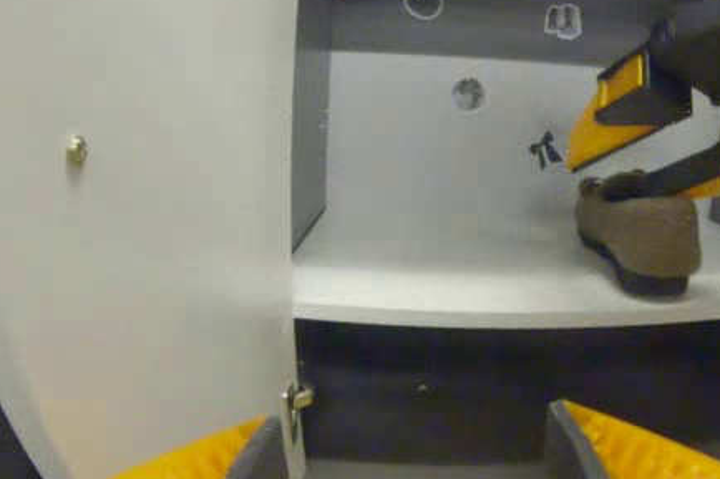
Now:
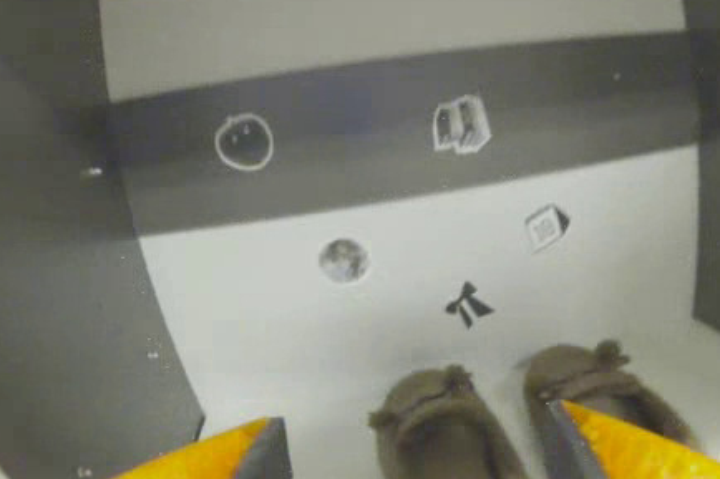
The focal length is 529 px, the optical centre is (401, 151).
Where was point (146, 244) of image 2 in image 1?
[335, 57]
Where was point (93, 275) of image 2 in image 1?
[321, 47]
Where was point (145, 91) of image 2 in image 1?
out of view
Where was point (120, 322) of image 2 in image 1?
[322, 82]
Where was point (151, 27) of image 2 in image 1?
out of view
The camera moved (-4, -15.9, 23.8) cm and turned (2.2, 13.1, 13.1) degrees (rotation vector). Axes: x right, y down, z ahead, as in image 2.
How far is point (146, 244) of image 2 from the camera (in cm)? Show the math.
Same point in image 1: (335, 57)
Lens distortion: too large to triangulate
Estimated depth ~ 37.4 cm
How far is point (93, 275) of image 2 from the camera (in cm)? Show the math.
Same point in image 1: (321, 47)
Lens distortion: too large to triangulate
Estimated depth ~ 28.7 cm
